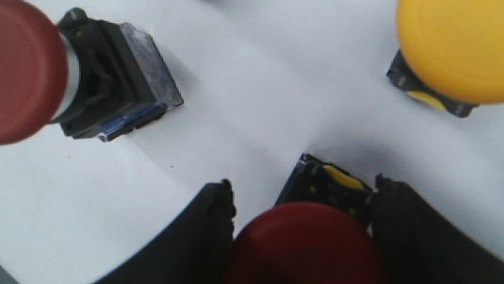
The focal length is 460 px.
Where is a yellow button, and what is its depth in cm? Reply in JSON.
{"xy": [490, 13], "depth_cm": 9.7}
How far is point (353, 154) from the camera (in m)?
0.176
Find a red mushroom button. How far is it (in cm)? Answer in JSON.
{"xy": [303, 275], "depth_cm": 10.3}
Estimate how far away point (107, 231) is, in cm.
19.2
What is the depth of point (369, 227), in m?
0.144
